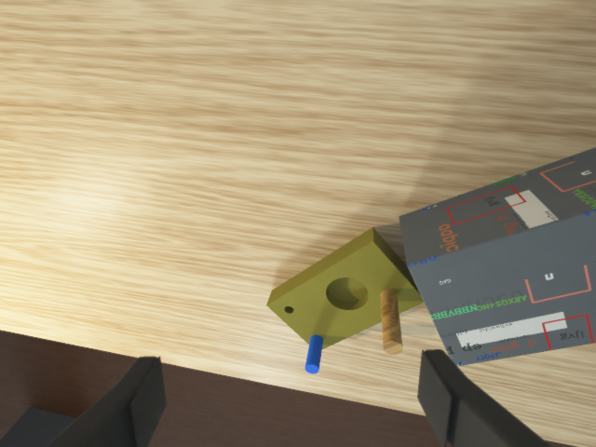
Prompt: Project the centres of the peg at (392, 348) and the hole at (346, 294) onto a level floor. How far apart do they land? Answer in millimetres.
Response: 37

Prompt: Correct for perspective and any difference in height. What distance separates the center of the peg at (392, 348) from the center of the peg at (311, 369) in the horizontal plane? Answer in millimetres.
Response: 92

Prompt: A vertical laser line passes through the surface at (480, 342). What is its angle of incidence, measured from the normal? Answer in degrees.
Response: 0

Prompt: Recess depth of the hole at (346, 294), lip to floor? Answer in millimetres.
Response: 11

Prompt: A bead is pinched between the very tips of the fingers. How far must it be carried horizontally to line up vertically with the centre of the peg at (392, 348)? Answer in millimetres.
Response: 94

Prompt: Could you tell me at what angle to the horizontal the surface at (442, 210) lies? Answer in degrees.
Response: 90

